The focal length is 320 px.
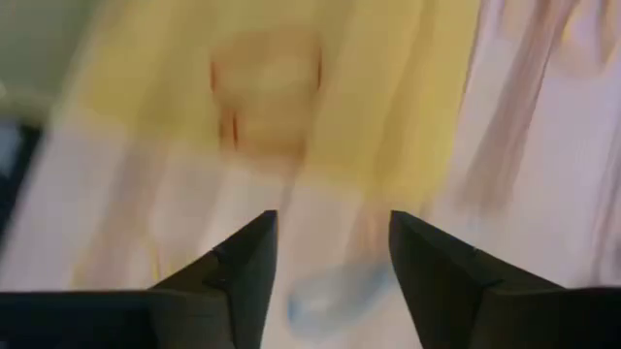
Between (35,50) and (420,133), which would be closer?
(420,133)

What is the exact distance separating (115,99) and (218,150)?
0.087 metres

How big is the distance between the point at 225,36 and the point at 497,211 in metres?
0.215

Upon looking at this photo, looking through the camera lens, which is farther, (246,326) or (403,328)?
(403,328)

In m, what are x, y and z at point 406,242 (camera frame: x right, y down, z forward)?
(0.028, 0.020, 0.091)

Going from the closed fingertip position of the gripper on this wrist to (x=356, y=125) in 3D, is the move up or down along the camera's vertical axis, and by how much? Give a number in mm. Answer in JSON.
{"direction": "up", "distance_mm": 51}

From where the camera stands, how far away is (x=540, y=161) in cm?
19.4

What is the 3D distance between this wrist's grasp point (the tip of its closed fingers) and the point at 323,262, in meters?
0.099

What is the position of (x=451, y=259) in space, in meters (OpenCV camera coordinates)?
(0.032, 0.019, 0.071)

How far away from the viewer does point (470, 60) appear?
0.205 m

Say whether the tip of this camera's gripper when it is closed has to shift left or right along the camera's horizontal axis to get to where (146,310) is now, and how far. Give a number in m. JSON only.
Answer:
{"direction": "left", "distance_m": 0.029}

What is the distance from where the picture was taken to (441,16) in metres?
0.209

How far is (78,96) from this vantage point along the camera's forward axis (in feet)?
0.753

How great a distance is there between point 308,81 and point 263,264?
0.156 meters

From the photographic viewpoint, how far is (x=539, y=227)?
0.190 meters

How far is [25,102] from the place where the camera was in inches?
9.16

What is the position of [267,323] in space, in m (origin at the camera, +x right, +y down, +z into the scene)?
(-0.026, 0.095, 0.200)

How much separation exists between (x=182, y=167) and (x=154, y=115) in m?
0.043

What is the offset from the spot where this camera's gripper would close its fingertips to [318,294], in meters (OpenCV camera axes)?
(-0.004, 0.057, 0.090)

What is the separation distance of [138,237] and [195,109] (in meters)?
0.096

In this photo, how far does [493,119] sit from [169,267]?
9.13 inches

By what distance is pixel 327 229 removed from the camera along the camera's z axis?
0.666ft

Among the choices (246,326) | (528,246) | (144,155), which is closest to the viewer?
(246,326)

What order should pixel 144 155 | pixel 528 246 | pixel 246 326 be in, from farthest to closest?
1. pixel 144 155
2. pixel 528 246
3. pixel 246 326

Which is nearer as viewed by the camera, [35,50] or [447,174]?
[447,174]

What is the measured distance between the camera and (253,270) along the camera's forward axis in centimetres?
7.4

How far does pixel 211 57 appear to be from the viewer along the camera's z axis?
0.730 feet
